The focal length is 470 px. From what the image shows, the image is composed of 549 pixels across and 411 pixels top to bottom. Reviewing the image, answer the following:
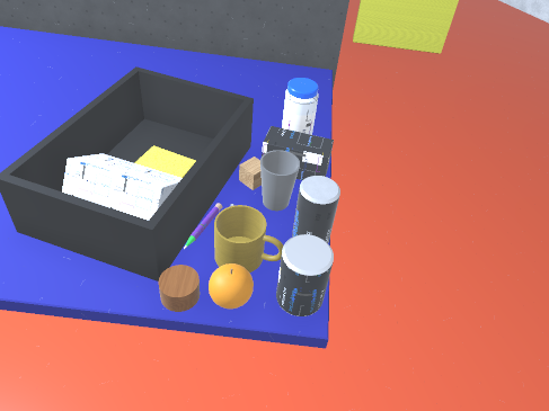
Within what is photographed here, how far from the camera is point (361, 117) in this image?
2.324 meters

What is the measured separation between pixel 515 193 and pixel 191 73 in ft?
4.981

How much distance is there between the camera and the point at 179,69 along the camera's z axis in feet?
3.986

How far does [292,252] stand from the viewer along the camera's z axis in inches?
26.27

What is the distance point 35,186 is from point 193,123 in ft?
1.232

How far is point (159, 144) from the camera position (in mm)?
984

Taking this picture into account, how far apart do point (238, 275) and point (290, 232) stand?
0.580 ft

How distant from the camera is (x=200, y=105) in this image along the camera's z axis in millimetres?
965

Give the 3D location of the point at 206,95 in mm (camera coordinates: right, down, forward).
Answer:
(-135, -221, 942)

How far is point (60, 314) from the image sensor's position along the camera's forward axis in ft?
2.367

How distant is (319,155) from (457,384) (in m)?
0.896

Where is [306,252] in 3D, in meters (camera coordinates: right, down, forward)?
(0.045, 0.067, 0.669)

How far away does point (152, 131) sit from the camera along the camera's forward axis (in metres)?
1.015

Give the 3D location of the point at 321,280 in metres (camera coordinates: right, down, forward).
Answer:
(0.067, 0.106, 0.666)

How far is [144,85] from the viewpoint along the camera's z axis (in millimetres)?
980

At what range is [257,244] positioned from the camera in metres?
0.735

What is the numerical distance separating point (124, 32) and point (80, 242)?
74.5 cm

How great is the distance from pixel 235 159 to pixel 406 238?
3.402 feet
